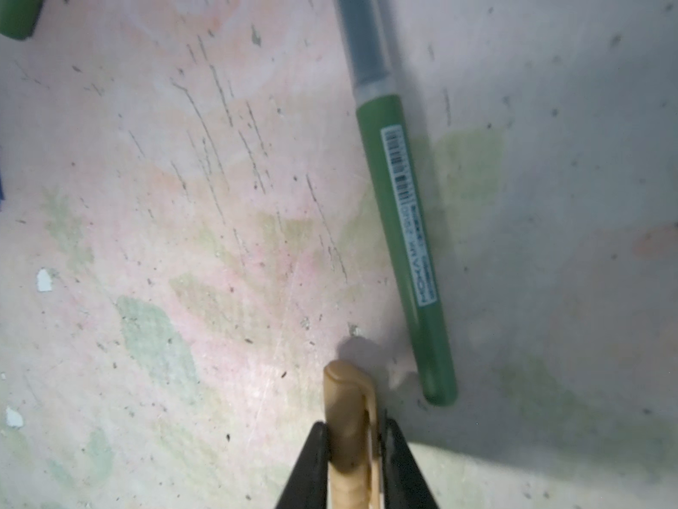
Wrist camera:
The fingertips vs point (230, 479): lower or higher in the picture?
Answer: Higher.
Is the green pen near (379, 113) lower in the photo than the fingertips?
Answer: No.
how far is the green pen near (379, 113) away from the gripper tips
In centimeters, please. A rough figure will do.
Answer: Approximately 9 cm.
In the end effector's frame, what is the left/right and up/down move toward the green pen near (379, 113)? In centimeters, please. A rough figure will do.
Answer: Right 1 cm; up 9 cm.
